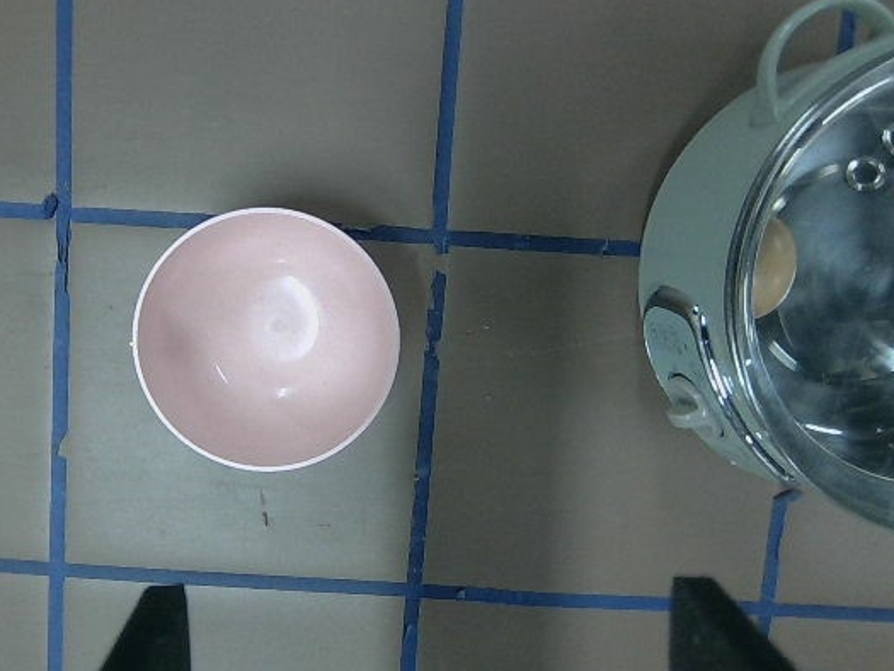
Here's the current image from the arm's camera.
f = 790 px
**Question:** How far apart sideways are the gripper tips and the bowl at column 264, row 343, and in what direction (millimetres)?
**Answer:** left by 75 millimetres

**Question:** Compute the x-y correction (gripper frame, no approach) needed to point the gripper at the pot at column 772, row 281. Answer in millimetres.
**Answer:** right by 211 millimetres, up by 49 millimetres

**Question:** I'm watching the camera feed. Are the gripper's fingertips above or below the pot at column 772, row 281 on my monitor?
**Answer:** below

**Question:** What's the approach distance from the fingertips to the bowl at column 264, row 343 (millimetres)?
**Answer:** 345 millimetres

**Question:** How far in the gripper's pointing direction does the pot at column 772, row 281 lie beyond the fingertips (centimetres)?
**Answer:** 28 centimetres

